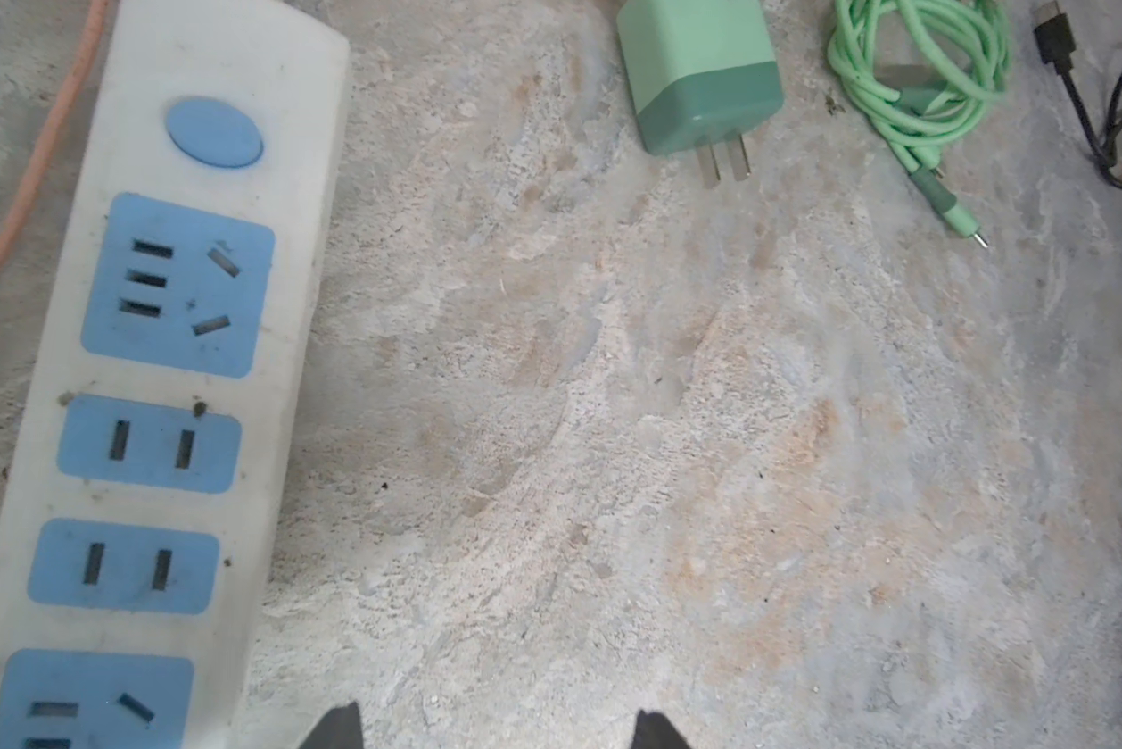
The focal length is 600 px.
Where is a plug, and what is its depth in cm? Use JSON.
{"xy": [690, 26], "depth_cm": 18.4}
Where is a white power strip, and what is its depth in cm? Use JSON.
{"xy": [137, 520], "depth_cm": 12.6}
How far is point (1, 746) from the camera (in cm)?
11.6
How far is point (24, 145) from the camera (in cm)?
15.2
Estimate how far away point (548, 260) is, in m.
0.193
